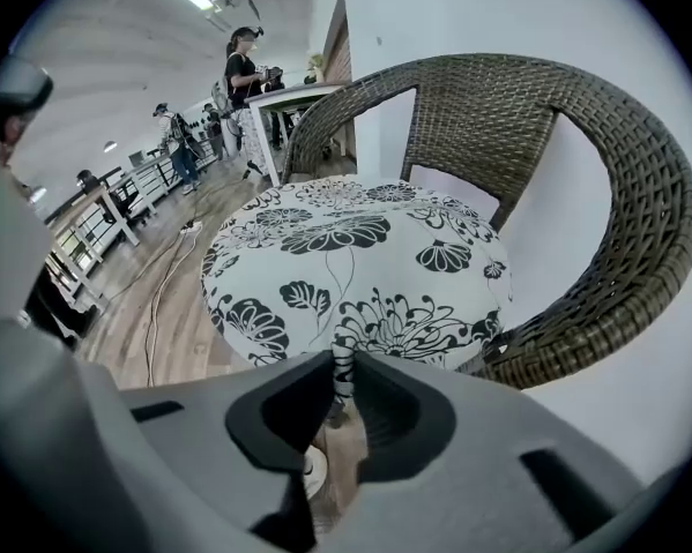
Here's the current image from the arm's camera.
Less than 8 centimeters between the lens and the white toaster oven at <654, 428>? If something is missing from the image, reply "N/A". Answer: N/A
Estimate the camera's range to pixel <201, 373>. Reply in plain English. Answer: Roughly 46.7 centimeters from the viewpoint.
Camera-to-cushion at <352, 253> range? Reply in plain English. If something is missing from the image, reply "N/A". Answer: That's 14.2 centimeters.
